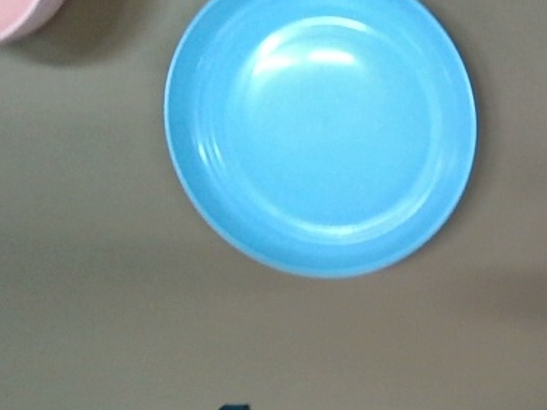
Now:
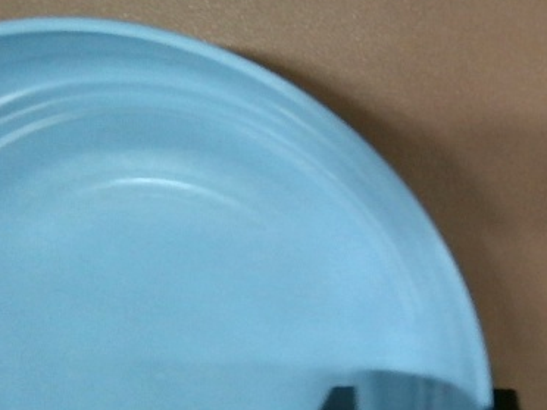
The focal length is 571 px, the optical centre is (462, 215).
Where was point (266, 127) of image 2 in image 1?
[374, 3]
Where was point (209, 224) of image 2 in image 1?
[346, 45]
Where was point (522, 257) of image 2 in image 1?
[475, 69]
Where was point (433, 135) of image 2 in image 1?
[438, 13]
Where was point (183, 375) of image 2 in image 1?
[329, 113]
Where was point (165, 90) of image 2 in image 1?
out of view
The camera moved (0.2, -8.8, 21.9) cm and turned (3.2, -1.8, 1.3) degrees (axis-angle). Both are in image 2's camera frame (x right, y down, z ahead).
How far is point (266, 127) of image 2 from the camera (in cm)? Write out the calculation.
In image 1: (374, 3)
Lens distortion: small
Corrected for the turn = (374, 3) rotated by (-3.2, 1.8, -1.3) degrees = (389, 41)
Disparity in x = 389 − 266 = 123 px
Pixels from centre = 389 − 462 = -73 px
Depth = (focal length × move right − pixels from centre × move ahead) / disparity = (571 × 0.2 − (-73) × 21.9) / 123 = (114.2 − (-1598.7)) / 123 = 1712.9 / 123 = 13.9 cm
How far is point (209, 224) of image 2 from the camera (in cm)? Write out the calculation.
In image 1: (346, 45)
Lens distortion: small
Corrected for the turn = (346, 45) rotated by (-3.2, 1.8, -1.3) degrees = (363, 82)
Disparity in x = 363 − 209 = 154 px
Pixels from centre = 363 − 462 = -99 px
Depth = (focal length × move right − pixels from centre × move ahead) / disparity = (571 × 0.2 − (-99) × 21.9) / 154 = (114.2 − (-2168.1)) / 154 = 2282.3 / 154 = 14.8 cm
